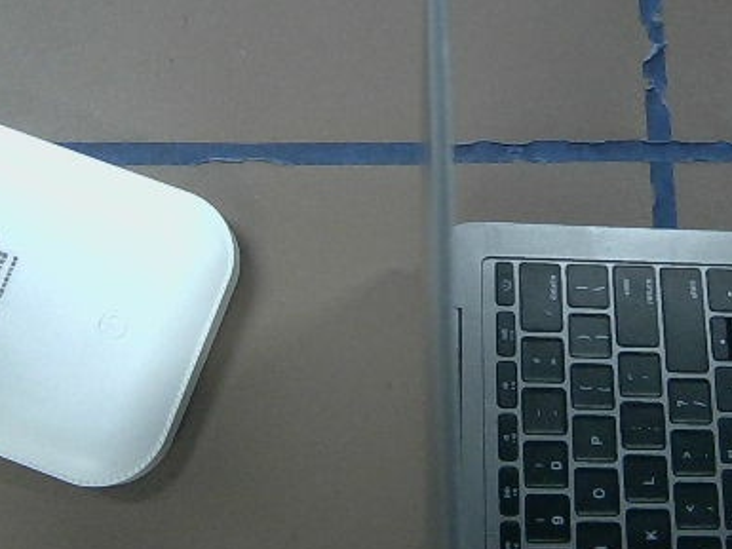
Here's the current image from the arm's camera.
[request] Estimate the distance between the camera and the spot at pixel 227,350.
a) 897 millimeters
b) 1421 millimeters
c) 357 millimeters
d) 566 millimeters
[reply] c) 357 millimeters
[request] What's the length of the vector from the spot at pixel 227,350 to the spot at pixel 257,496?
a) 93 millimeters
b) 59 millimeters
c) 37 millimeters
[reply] b) 59 millimeters
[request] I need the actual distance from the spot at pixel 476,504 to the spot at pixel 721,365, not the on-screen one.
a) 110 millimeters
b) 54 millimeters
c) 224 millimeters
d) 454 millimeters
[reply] a) 110 millimeters
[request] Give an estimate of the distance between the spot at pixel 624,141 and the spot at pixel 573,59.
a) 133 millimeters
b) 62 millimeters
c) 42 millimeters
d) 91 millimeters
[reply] c) 42 millimeters
